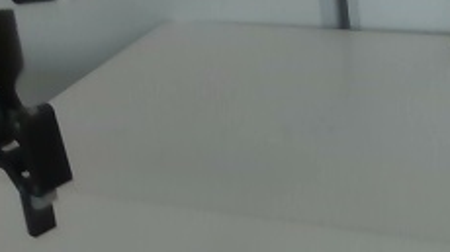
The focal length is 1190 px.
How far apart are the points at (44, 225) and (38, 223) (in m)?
0.005
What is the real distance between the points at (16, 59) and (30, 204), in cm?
10.2
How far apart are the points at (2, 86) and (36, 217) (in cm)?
9.9
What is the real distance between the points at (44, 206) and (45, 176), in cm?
3.2
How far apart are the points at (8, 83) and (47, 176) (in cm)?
6.9
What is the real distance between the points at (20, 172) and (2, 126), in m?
0.035
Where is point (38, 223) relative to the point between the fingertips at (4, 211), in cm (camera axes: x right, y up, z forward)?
3.4, -1.1, -3.8
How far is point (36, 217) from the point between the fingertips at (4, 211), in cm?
5.3
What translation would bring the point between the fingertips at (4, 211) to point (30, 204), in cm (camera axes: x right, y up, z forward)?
3.1, 0.3, -4.8
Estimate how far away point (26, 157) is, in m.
0.812
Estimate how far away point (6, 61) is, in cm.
80.7
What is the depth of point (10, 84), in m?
0.815
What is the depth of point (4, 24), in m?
0.797
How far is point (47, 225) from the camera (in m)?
0.860
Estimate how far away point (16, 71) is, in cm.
82.0
